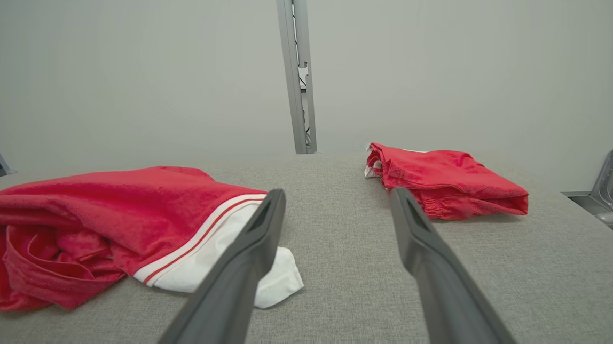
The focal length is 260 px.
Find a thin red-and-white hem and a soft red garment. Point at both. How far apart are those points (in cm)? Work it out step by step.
Thin red-and-white hem: at (153, 271), depth ≈ 22.1 cm
Soft red garment: at (459, 191), depth ≈ 29.1 cm
Offset in the image plane ≈ 29.9 cm
Depth offset = 29.1 - 22.1 = 7.0 cm
Distance = √(offset in the image plane² + depth offset²) = √(29.9² + 7.0²) = 30.7 cm
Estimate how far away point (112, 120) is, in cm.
78.1
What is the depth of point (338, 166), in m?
0.449
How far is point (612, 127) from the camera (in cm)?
79.3
